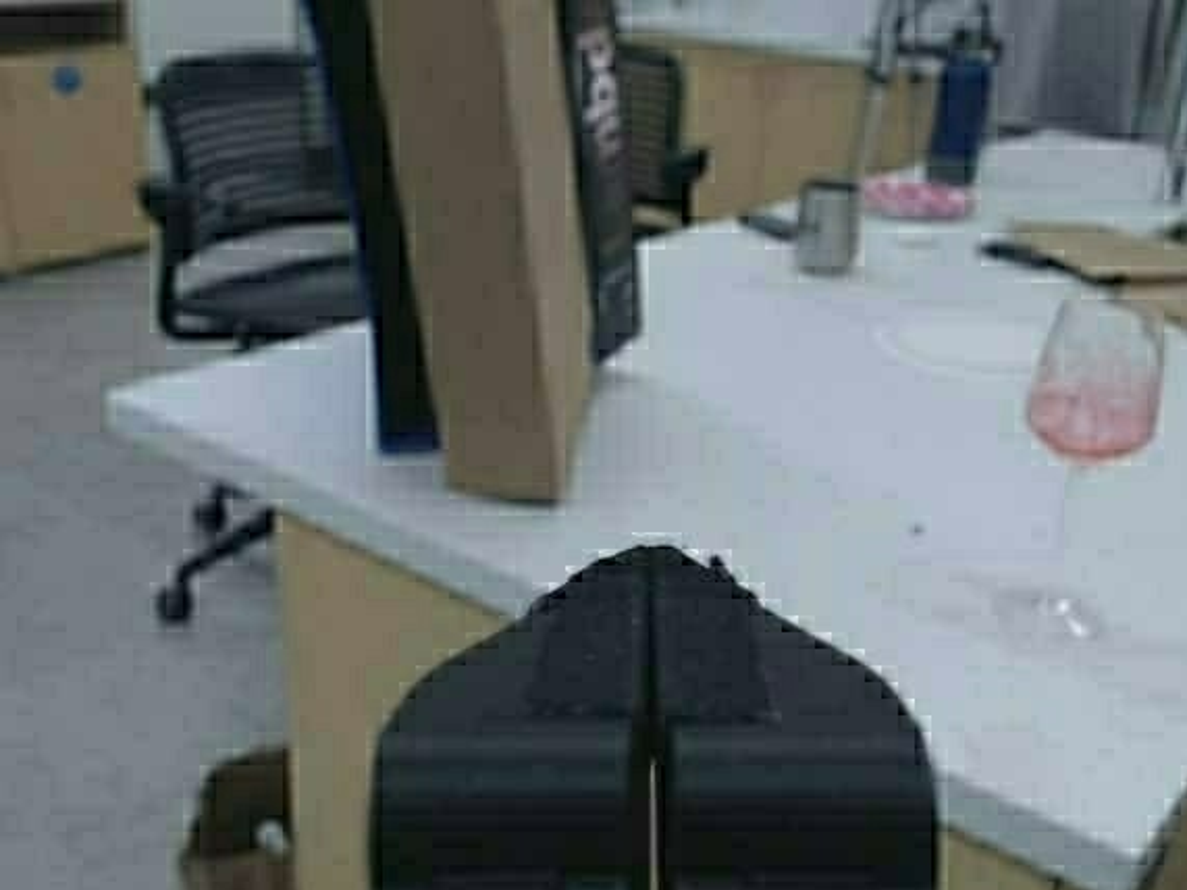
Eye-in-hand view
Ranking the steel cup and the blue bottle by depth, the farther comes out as the blue bottle.
